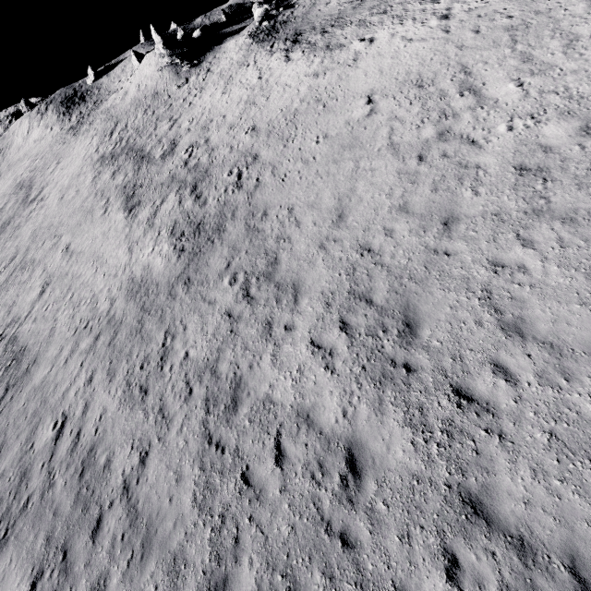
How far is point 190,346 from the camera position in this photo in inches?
453

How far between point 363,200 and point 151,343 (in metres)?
10.8

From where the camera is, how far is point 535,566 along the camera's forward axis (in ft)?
16.6

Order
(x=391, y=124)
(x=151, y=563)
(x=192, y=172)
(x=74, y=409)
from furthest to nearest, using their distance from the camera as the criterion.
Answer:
(x=192, y=172), (x=391, y=124), (x=74, y=409), (x=151, y=563)

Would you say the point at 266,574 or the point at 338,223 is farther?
the point at 338,223

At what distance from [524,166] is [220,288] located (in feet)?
39.7

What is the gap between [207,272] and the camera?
13.8 metres

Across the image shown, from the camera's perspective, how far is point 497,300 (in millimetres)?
8047

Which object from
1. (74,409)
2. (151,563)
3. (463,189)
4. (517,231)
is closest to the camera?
(151,563)

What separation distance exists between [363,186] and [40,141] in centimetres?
6804

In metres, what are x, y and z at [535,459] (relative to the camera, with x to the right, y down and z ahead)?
(4.75, 3.25, 5.86)

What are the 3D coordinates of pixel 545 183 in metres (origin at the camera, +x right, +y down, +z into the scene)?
(7.99, -3.59, 9.45)

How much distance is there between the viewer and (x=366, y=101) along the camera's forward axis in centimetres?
1648

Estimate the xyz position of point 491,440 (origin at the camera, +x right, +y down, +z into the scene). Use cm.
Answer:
(419, 309, 631)

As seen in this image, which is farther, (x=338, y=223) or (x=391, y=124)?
(x=391, y=124)

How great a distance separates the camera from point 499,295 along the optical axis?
810 cm

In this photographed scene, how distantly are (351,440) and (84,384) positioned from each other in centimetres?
1159

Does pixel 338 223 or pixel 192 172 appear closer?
pixel 338 223

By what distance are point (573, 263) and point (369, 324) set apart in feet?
18.0

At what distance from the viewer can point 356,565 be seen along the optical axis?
589cm

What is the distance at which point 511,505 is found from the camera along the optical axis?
5.61 metres

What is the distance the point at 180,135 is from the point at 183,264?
17.2 metres

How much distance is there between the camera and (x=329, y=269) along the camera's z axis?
1105 cm
